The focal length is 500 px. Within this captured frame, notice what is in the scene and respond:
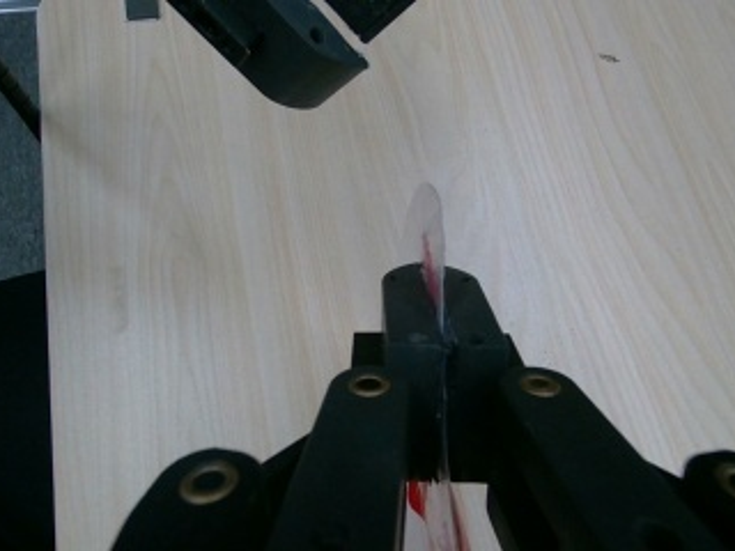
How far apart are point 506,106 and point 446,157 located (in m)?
0.058

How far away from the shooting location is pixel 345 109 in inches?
12.70

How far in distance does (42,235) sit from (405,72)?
85.1 centimetres

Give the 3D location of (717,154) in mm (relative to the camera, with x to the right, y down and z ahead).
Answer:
(238, -82, 328)

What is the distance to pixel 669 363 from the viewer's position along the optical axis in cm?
28.6

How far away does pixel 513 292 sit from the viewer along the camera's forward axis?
29.3cm

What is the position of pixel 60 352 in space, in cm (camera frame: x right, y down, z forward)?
(-16.3, 4.1, 26.9)

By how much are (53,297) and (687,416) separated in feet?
1.185

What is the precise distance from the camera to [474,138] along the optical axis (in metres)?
0.322

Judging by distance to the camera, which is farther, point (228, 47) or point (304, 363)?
point (304, 363)

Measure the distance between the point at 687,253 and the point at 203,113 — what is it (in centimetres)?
31.7

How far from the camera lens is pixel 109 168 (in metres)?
0.301

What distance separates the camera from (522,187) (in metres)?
0.313

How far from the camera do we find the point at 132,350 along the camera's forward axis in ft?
0.891

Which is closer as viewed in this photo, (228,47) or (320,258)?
(228,47)

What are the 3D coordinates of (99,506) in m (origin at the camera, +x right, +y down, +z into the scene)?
(-0.132, 0.114, 0.249)

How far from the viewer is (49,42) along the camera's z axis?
0.323 metres

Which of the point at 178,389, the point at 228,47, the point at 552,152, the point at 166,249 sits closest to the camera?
the point at 228,47

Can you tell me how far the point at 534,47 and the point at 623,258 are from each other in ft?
0.529

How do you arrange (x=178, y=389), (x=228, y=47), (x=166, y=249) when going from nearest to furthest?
(x=228, y=47) → (x=178, y=389) → (x=166, y=249)

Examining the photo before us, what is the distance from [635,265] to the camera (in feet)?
0.991

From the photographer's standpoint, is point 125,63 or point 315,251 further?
point 125,63

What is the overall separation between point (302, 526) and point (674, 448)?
0.295m
